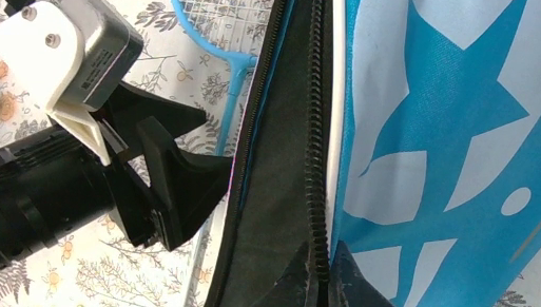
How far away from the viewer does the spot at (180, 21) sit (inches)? 15.1 inches from the camera.
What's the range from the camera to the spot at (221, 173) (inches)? Looks like 12.1 inches.
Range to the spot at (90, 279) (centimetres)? Maybe 42.5 centimetres.
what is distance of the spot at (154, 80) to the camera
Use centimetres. I'd estimate 40.5 centimetres.
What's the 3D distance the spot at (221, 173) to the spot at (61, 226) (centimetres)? 9.8 centimetres or so.
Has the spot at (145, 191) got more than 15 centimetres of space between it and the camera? yep
